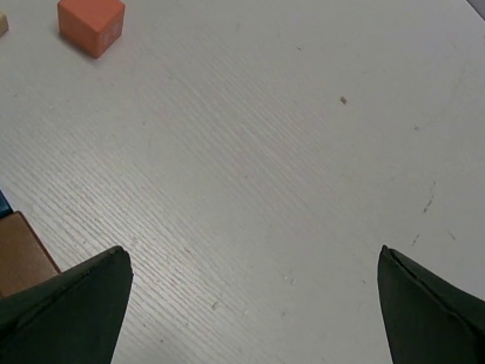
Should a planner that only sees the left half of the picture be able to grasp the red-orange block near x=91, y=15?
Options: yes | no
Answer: yes
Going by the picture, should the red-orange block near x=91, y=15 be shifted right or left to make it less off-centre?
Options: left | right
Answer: right
